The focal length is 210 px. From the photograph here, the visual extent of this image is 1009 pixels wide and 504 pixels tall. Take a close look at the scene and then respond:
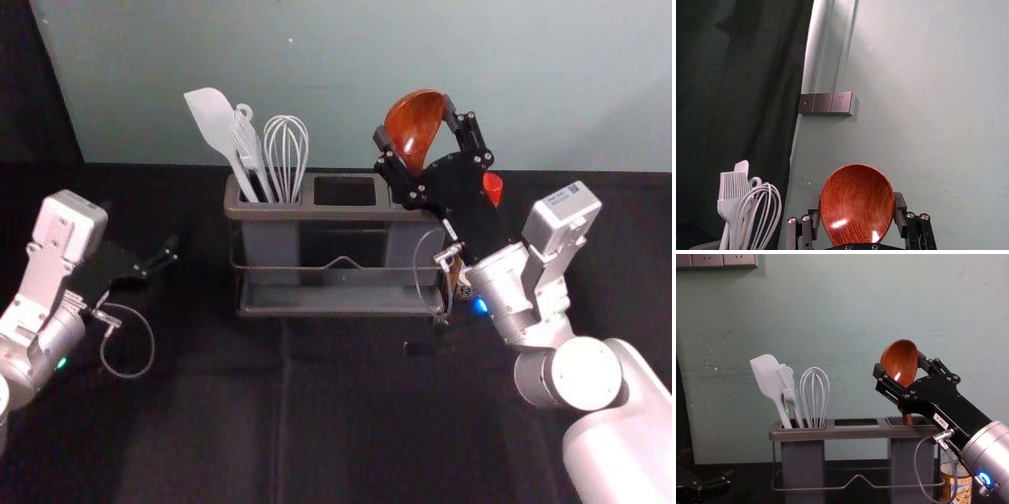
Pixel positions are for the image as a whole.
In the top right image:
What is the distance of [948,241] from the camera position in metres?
0.57

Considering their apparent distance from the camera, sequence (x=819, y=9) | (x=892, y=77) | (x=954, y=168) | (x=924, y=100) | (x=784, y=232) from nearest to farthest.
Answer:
1. (x=954, y=168)
2. (x=924, y=100)
3. (x=892, y=77)
4. (x=784, y=232)
5. (x=819, y=9)

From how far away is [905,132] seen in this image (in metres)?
0.70

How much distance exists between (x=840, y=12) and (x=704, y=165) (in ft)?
2.87

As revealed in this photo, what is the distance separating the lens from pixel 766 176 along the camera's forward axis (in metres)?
0.83

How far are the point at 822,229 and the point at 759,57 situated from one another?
712 millimetres

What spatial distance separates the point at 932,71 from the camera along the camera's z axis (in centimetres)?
70.8

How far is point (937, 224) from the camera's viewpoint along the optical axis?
23.29 inches

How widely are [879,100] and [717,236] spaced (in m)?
0.77

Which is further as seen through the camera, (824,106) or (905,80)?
(824,106)

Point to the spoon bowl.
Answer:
(856, 203)

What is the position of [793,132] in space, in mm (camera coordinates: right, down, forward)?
(-214, 31, 909)

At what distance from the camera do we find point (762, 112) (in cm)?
83.0

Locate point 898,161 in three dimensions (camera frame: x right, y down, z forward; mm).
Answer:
(189, 121, 686)

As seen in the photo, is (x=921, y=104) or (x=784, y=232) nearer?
(x=921, y=104)

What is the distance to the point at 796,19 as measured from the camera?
942mm

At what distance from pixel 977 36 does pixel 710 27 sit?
35.34 inches

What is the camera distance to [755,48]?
811mm
